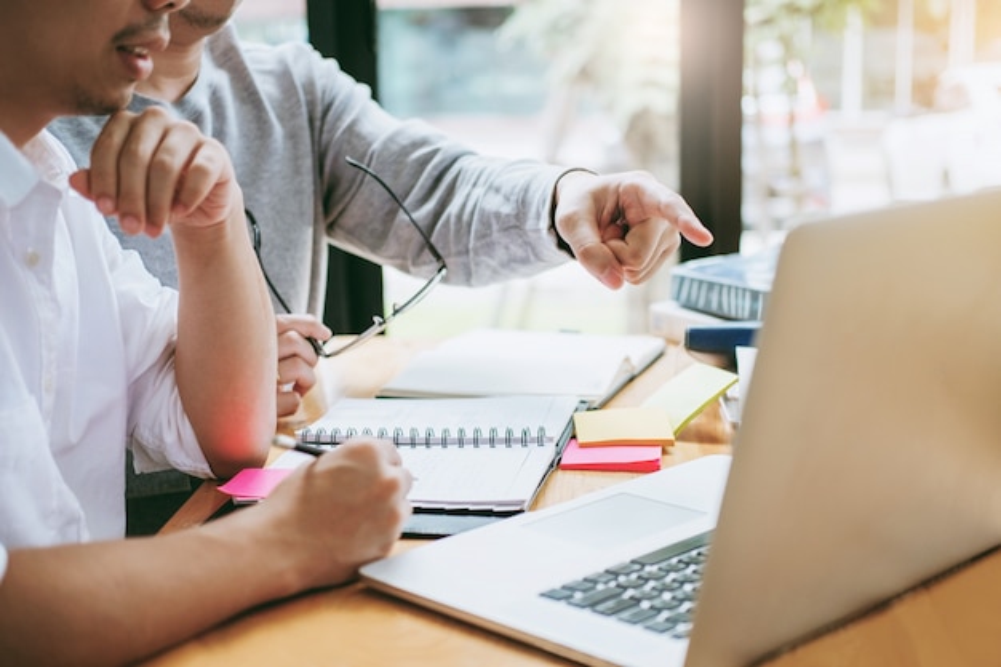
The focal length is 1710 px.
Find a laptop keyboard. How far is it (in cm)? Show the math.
Position in the image: (645, 589)
Edges: (542, 595), (701, 578)
Apparent span = √((701 - 542)² + (595 - 578)²) = 160 px
True span ≈ 9.5 cm
Distance from the camera = focal length × true span / apparent span = 1710 × 9.5 / 160 = 101.5 cm
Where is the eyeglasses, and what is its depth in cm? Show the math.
Position in the image: (376, 319)
Edges: (269, 288), (443, 263)
Apparent span = √((443 - 269)² + (288 - 263)²) = 176 px
True span ≈ 15.8 cm
Distance from the camera = focal length × true span / apparent span = 1710 × 15.8 / 176 = 153.5 cm
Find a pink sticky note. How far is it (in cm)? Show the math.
Position in the image: (611, 458)
Edges: (560, 459), (659, 458)
Apparent span = √((659 - 560)² + (459 - 458)²) = 99 px
True span ≈ 7.2 cm
Distance from the camera = focal length × true span / apparent span = 1710 × 7.2 / 99 = 124.4 cm
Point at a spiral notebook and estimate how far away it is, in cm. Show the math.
Position in the image: (459, 443)
Edges: (299, 431), (558, 456)
Apparent span = √((558 - 299)² + (456 - 431)²) = 260 px
True span ≈ 19.6 cm
Distance from the camera = focal length × true span / apparent span = 1710 × 19.6 / 260 = 128.9 cm
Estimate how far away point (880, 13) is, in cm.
212.6
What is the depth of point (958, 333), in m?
0.998
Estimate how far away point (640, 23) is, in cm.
214.8
